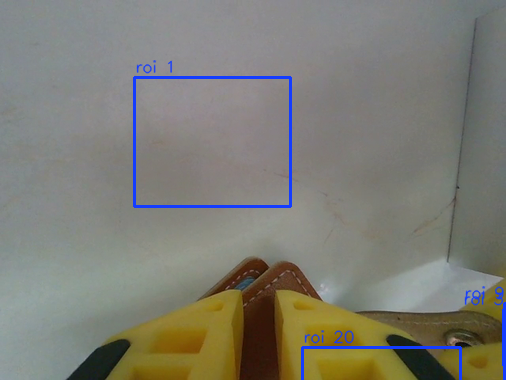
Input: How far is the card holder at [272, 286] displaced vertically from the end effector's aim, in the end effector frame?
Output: 0.4 cm up
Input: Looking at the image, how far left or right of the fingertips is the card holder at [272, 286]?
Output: 0.4 cm to the right
